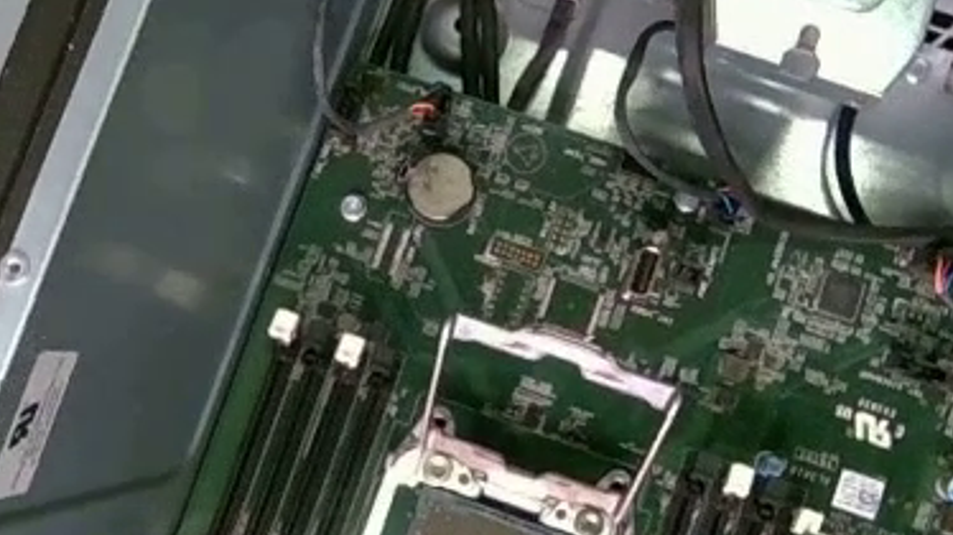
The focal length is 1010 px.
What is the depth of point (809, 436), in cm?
29.5
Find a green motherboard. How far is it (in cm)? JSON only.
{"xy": [916, 449], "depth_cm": 29.3}
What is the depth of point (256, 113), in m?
0.257
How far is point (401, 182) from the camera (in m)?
0.306
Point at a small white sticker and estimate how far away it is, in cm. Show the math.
Location: (54, 365)
Edges: (6, 497), (57, 353)
Span in the image = √((57 - 6)² + (497 - 353)²) = 153 px
Physical span ≈ 3.0 cm
Depth = focal length × physical span / span in the image = 1010 × 3.0 / 153 = 19.8 cm
